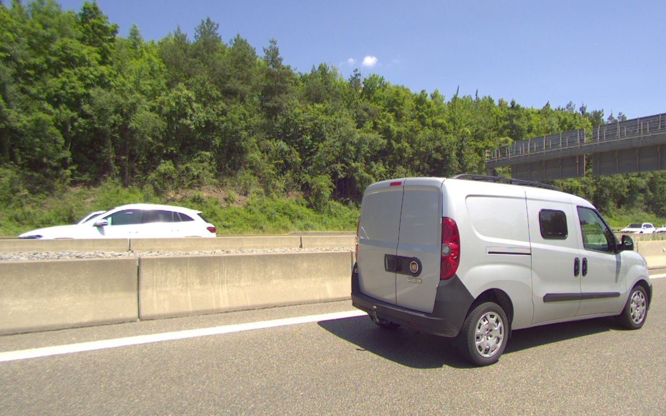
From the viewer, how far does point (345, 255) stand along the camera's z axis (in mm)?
4510

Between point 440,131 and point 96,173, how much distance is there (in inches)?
1442

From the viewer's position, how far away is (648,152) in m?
31.5

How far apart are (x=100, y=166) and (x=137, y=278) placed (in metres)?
32.7

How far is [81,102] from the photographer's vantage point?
3055 cm

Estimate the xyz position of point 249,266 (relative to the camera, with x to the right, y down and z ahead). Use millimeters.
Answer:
(-1312, 880, 6535)

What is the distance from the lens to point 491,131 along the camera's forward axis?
56.6 metres

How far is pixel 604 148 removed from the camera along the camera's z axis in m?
34.1

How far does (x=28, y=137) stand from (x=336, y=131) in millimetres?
24684

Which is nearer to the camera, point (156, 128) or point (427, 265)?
point (427, 265)

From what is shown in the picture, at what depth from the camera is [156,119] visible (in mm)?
31631

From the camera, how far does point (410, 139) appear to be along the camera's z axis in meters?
46.2

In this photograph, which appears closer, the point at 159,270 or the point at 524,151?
the point at 159,270

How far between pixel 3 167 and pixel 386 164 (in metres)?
32.7

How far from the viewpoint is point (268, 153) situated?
129 feet

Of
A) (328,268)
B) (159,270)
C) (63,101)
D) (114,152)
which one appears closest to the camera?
(328,268)

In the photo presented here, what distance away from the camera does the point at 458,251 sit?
3.94 metres

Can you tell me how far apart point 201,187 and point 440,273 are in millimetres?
34529

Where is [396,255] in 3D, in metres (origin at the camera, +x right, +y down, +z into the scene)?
(0.58, 0.42, 3.81)

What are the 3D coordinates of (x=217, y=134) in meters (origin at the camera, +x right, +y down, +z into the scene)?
(-10.40, -6.35, 37.57)

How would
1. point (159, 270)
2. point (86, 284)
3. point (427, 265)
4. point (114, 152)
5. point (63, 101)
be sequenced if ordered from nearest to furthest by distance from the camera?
point (427, 265)
point (86, 284)
point (159, 270)
point (63, 101)
point (114, 152)

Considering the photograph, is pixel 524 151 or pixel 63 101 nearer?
pixel 63 101

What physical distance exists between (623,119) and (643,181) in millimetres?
52301
